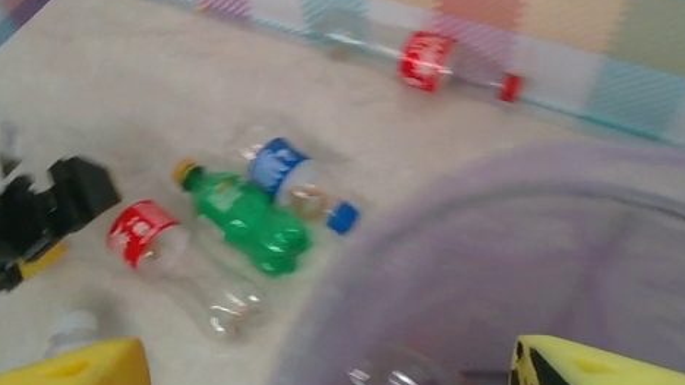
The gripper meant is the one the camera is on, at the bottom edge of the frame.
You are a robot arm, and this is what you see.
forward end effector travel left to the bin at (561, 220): 15.0 centimeters
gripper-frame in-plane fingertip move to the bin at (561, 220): 10.7 centimeters right, then 7.0 centimeters down
